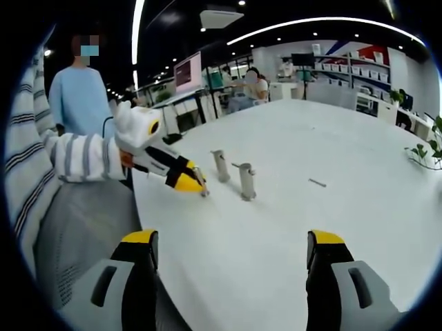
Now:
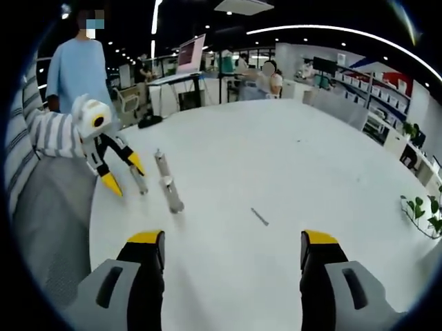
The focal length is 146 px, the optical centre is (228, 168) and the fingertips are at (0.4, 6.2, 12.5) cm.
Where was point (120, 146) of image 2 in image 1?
[173, 156]
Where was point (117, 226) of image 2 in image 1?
[192, 229]
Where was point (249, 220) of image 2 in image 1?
[311, 187]
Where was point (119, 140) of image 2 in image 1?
[170, 151]
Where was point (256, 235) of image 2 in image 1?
[320, 198]
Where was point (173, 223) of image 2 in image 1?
[250, 208]
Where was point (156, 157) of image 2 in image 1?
[216, 156]
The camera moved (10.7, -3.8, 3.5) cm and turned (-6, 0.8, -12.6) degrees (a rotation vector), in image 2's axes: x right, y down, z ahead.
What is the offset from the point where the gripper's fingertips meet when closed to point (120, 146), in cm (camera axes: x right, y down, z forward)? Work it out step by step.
Same point in image 1: (173, 156)
Lens distortion: too large to triangulate
Estimated depth ≈ 22.5 cm
Right of the camera ≈ -20.9 cm
Down from the camera ≈ -4.2 cm
Offset = (right, down, depth) - fingertips = (-20.9, -4.2, 22.5) - (0.4, 6.2, 12.5) = (-21.3, -10.4, 10.0) cm
Between the fingers? no
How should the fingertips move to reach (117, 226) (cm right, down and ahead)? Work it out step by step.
Same point in image 1: (192, 229)
Lens distortion: too large to triangulate
Estimated depth ≈ 18.5 cm
Right of the camera ≈ -19.5 cm
Down from the camera ≈ 10.2 cm
Offset = (right, down, depth) - fingertips = (-19.5, 10.2, 18.5) - (0.4, 6.2, 12.5) = (-19.9, 4.0, 6.0) cm
Between the fingers? no
